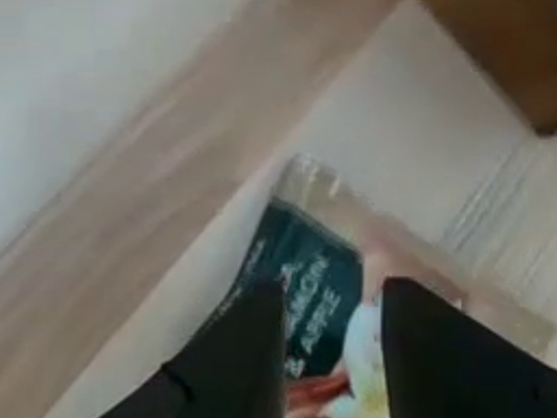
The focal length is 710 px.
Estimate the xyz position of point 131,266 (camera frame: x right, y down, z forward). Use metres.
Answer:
(-0.031, 0.012, 0.150)

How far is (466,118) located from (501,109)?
1.0 centimetres

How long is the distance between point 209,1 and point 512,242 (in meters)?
0.09

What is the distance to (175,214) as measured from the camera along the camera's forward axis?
153 mm

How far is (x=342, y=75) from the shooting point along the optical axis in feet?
0.55

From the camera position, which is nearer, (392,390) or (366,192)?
(392,390)

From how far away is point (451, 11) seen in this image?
167 mm

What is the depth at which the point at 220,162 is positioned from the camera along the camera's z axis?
15.7cm

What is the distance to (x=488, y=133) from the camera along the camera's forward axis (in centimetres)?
17.4

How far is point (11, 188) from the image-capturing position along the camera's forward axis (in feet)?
0.48

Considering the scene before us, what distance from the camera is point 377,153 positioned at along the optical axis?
166 millimetres

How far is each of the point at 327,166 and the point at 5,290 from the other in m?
0.07

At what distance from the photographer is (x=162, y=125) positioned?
0.507 feet

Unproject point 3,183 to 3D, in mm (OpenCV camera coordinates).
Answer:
(-57, -5, 145)

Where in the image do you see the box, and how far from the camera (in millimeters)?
(312,277), 155 millimeters

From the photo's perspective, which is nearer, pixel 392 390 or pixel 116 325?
pixel 392 390

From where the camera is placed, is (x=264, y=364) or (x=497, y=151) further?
(x=497, y=151)
